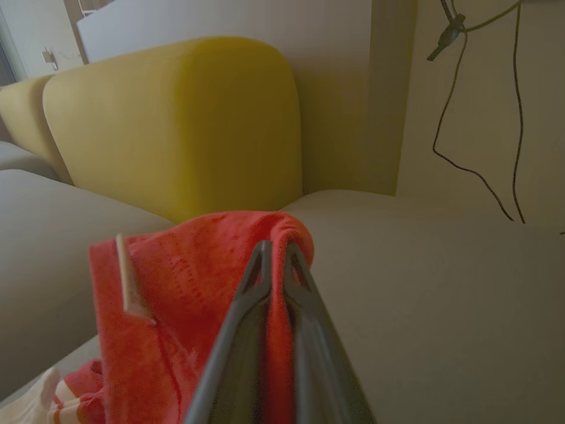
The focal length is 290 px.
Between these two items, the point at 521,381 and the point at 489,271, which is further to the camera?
the point at 489,271

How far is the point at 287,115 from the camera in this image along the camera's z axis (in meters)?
0.652

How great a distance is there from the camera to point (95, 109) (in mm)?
778

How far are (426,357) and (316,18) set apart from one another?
0.645 metres

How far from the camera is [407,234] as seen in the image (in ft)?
1.476

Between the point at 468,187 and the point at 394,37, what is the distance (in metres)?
0.425

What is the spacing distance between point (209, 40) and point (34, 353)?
0.601 meters

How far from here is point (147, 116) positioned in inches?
23.97

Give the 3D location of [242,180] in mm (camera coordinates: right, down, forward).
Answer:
(-86, -68, 622)

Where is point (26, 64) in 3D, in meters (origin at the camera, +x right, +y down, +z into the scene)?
(-1.943, -1.127, 2.091)

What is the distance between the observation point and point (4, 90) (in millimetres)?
1654

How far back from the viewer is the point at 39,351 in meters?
0.389

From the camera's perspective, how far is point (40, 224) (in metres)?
0.629

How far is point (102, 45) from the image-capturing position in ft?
4.154

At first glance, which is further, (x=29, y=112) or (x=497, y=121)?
(x=29, y=112)

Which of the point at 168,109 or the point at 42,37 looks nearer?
the point at 168,109

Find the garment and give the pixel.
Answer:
[163,305]

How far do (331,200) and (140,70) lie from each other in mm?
486
